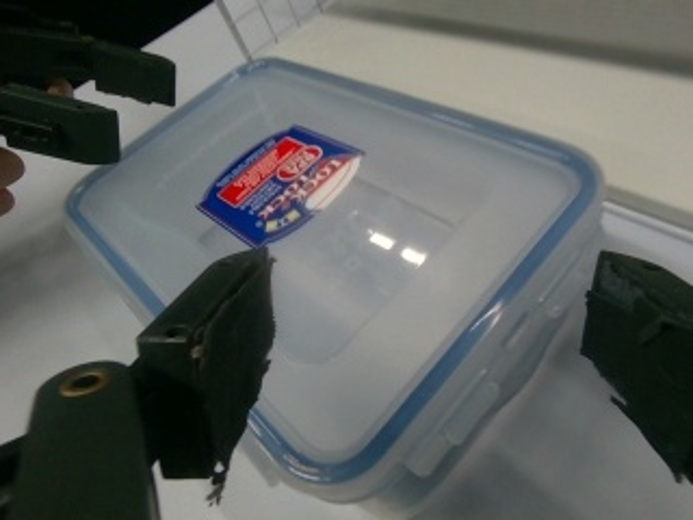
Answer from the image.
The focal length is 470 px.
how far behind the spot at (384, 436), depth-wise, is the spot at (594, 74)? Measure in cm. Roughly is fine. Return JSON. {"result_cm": 13}
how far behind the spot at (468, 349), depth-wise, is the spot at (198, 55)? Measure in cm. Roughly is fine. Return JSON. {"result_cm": 34}
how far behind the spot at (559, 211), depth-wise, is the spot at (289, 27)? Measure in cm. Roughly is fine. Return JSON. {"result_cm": 30}
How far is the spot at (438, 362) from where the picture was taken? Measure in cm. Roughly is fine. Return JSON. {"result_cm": 11}
